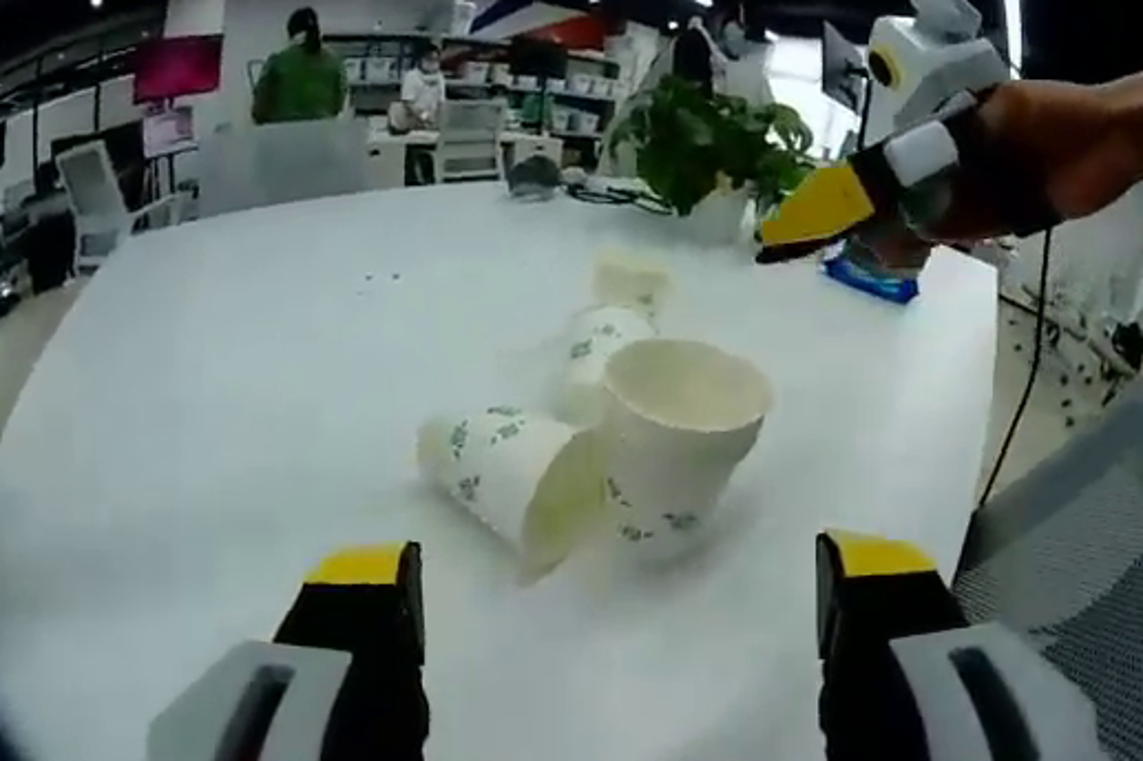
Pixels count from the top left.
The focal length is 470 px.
Prompt: Is it false that the potted plant is closer to the camera than the paper cup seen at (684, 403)?
A. no B. yes
Response: B

Prompt: Treated as a south-up map, would the paper cup lie to the north of the potted plant?
A. no B. yes
Response: B

Prompt: Adding atmospheric haze in post, where far objects fade toward gray, which of the paper cup or the potted plant would fade more toward gray?
A. the paper cup B. the potted plant
Response: B

